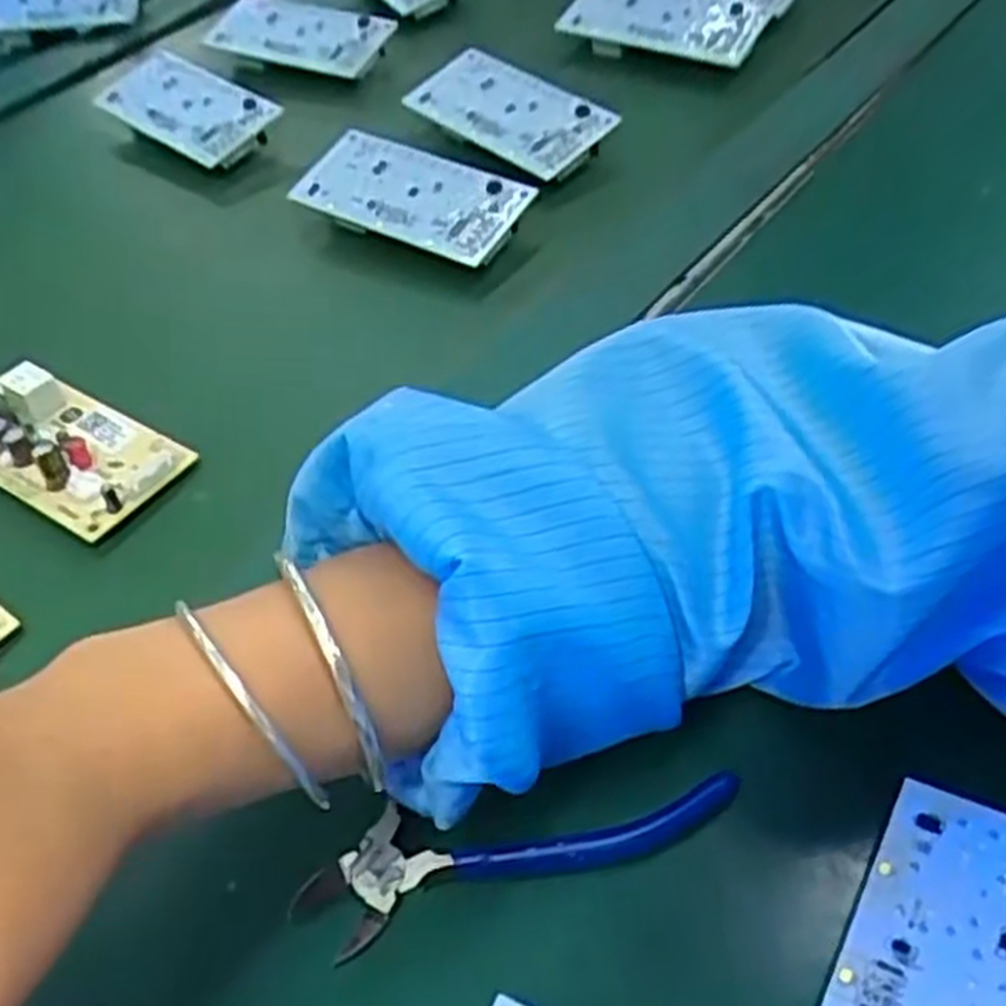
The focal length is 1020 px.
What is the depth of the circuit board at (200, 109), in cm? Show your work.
Edges: (122, 75), (255, 147)
Real size ≈ 8.4 cm
Size in the image = √((255 - 122)² + (147 - 75)²) = 151 px
Depth = focal length × real size / size in the image = 1020 × 8.4 / 151 = 56.7 cm
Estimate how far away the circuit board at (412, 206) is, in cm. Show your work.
Edges: (312, 165), (512, 232)
Real size ≈ 10.2 cm
Size in the image = √((512 - 312)² + (232 - 165)²) = 211 px
Depth = focal length × real size / size in the image = 1020 × 10.2 / 211 = 49.3 cm
